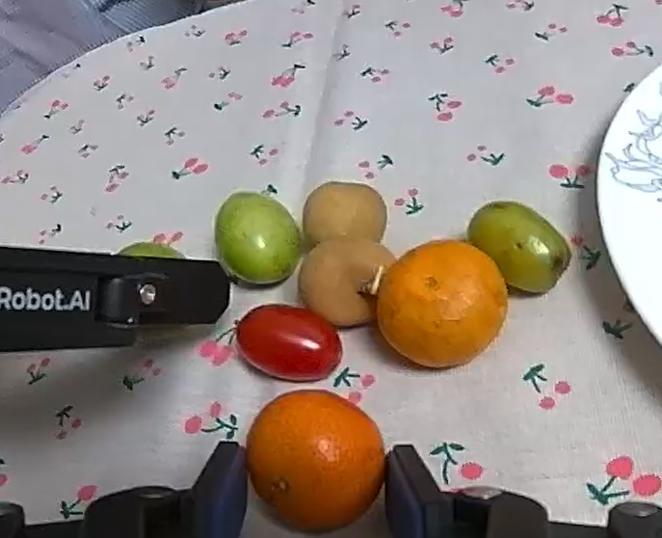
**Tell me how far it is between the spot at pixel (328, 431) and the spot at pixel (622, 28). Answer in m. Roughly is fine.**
About 0.23 meters

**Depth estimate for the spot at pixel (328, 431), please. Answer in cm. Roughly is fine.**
About 14 centimeters

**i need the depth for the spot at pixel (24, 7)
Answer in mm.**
About 571 millimeters

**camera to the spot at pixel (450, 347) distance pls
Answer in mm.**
About 182 millimeters

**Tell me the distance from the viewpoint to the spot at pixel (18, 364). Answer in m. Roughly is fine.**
About 0.25 meters

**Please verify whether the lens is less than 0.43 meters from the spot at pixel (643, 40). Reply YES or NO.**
YES

